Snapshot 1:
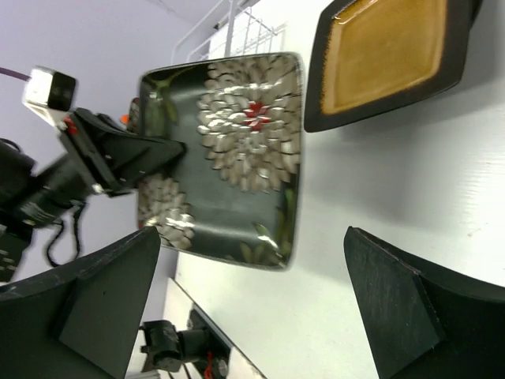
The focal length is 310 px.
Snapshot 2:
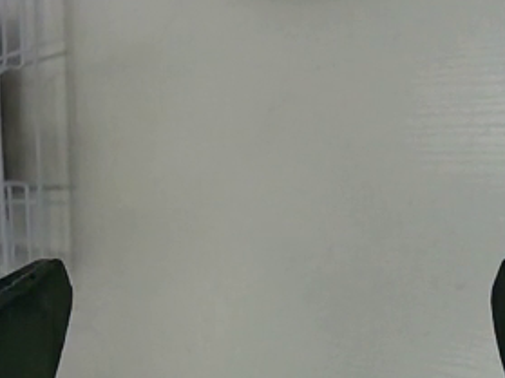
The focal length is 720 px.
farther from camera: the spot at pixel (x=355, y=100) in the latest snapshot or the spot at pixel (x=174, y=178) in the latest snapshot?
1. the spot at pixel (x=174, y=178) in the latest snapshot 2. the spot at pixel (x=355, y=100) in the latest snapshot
1
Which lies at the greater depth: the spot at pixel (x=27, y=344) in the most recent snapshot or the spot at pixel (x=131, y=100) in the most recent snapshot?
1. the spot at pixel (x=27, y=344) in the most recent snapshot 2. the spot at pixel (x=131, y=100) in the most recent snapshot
2
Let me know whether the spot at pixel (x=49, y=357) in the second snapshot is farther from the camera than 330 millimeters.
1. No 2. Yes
1
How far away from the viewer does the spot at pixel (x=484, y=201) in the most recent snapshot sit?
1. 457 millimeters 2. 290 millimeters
2
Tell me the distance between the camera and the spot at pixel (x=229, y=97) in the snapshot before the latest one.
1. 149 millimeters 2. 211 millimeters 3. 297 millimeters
3
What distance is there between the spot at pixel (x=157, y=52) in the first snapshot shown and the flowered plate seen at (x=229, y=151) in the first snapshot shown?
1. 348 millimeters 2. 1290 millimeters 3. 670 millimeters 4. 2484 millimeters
3
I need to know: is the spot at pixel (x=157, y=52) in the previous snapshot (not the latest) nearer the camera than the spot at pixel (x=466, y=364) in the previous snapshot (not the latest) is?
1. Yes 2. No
2
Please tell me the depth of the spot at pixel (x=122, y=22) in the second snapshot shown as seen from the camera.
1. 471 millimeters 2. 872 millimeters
1
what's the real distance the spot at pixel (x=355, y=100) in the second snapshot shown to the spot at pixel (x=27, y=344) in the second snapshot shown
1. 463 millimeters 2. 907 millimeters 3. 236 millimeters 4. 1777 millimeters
3
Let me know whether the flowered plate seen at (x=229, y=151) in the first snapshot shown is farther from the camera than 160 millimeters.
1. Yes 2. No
1
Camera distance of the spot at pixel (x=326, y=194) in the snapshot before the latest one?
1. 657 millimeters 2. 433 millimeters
2
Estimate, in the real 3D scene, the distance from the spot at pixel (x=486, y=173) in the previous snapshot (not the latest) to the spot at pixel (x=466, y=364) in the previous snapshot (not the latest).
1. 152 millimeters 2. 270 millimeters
2
